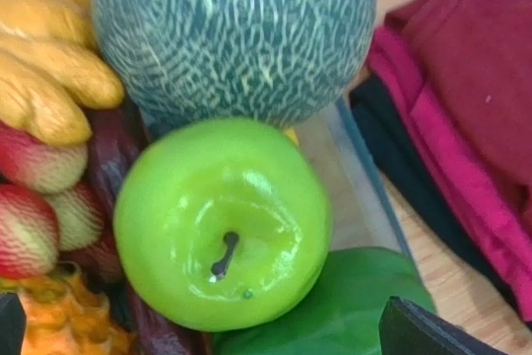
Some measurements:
Test: the green apple width greater than 0.11 m? Write 1 for yes and 0 for no. Answer: 0
